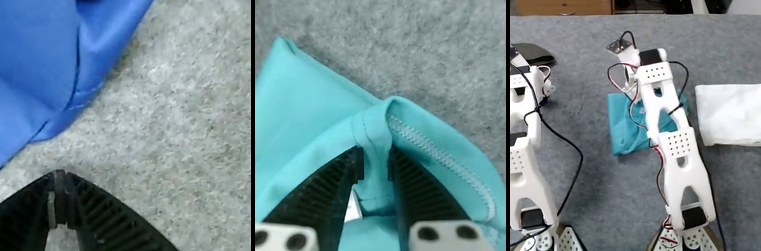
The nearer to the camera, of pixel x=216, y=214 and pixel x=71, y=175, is pixel x=71, y=175.
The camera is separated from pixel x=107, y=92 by 4.8 inches.
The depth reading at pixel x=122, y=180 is 5.1 inches.
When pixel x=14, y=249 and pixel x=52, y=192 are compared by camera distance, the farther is pixel x=52, y=192.
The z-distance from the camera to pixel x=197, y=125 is 5.2 inches.
